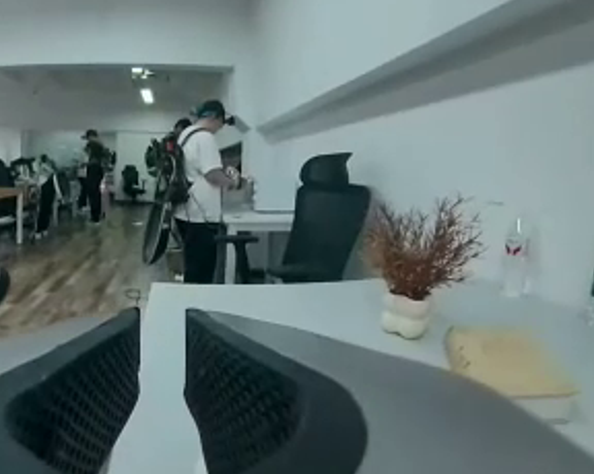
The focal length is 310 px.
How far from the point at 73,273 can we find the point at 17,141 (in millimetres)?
2482

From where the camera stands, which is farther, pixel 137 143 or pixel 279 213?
pixel 137 143

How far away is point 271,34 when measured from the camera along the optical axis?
2262 millimetres

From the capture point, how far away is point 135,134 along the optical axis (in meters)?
3.94

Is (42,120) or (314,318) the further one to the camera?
(42,120)

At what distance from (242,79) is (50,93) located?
2923mm

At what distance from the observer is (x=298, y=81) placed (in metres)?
1.92

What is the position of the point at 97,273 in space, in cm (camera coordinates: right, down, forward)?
(-189.6, 44.2, 269.9)

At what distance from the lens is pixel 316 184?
1633mm

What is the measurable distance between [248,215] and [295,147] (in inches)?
26.28

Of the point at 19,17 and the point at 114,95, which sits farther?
the point at 114,95

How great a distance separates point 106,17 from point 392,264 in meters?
3.32

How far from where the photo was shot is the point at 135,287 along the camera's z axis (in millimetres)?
2552

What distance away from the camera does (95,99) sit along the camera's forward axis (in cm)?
346.3

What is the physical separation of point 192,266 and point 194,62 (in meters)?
2.02

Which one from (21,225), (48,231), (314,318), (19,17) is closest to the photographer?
(314,318)

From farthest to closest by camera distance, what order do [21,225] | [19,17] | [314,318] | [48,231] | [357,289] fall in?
1. [48,231]
2. [21,225]
3. [19,17]
4. [357,289]
5. [314,318]

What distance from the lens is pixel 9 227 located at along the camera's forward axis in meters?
3.20

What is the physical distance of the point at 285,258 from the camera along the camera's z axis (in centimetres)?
170.3

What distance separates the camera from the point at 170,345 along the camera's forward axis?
0.53 m

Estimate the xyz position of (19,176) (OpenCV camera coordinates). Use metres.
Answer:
(-3.546, -0.663, 2.945)

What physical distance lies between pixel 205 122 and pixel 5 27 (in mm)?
2604

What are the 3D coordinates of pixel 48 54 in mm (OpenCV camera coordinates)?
(-2314, -1766, 2027)
